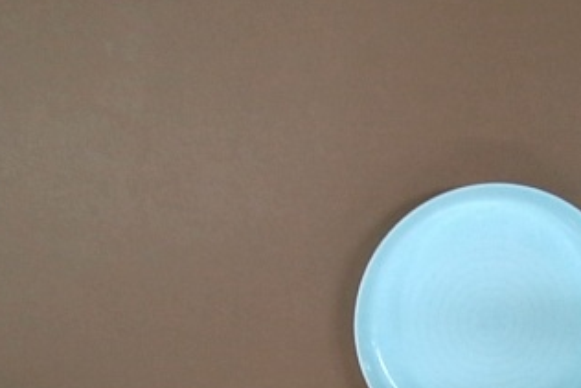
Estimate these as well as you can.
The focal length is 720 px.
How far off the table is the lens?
The camera is at 19.1 inches.
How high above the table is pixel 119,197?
It's 0.0 inches up.
